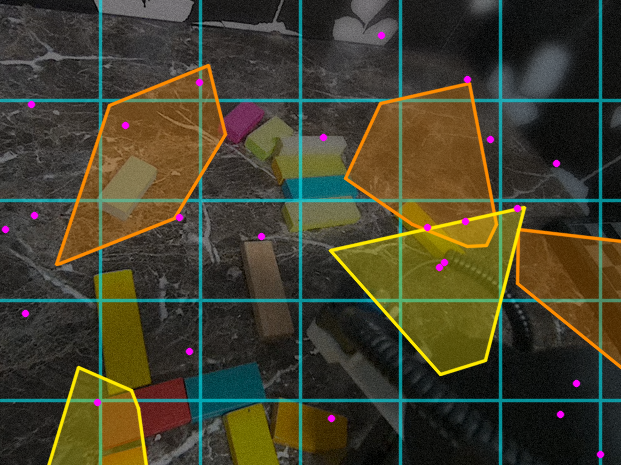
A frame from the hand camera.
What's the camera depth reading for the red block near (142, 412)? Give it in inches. about 10.6 inches
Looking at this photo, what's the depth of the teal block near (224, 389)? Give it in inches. about 11.6 inches
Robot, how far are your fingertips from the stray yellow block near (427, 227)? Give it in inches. about 16.7 inches
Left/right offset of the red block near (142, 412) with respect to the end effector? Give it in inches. 3.4 inches left
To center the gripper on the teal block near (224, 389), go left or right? left
